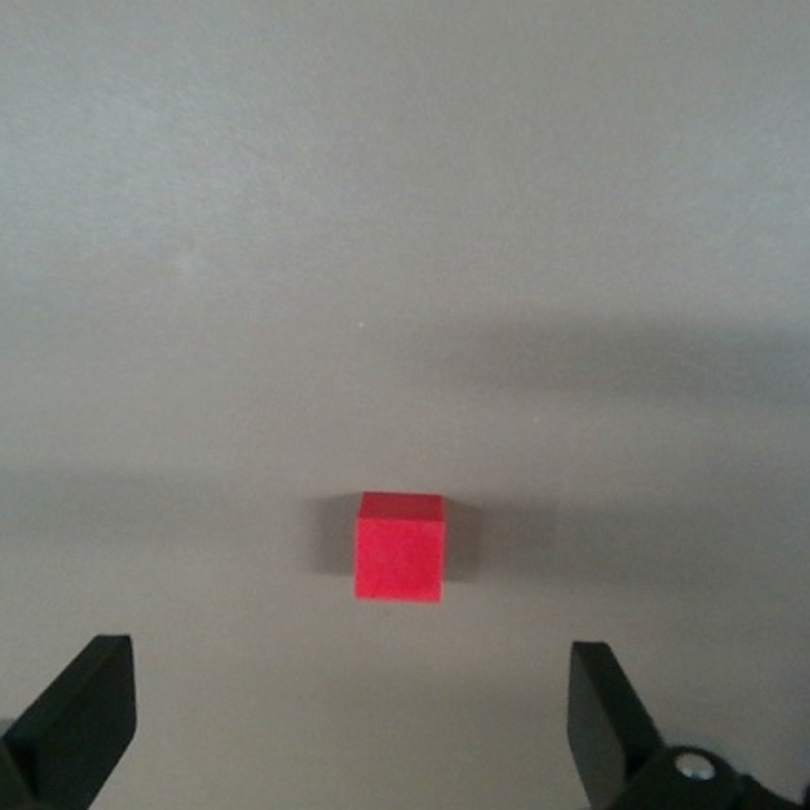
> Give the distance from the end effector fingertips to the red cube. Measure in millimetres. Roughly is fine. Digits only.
117
